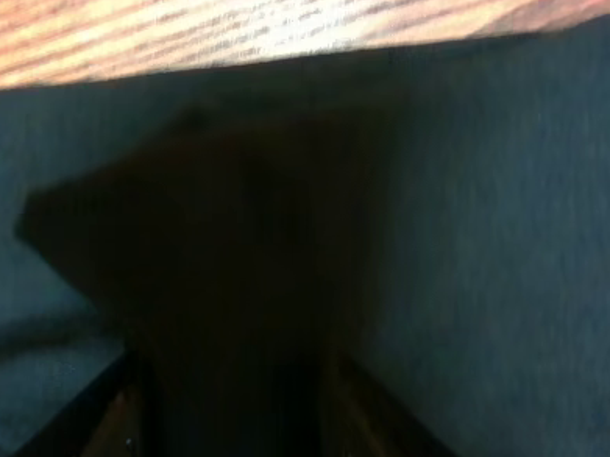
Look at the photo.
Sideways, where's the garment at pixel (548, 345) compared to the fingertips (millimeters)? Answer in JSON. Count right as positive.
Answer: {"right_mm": 81}
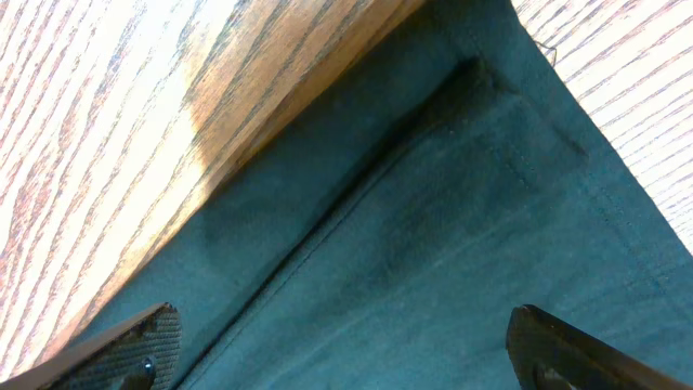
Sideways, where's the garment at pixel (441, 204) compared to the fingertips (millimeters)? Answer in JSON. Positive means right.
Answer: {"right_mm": 43}
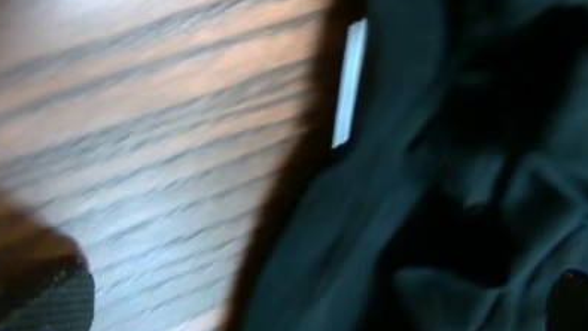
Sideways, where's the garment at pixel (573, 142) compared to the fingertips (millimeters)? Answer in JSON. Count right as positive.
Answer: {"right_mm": 74}
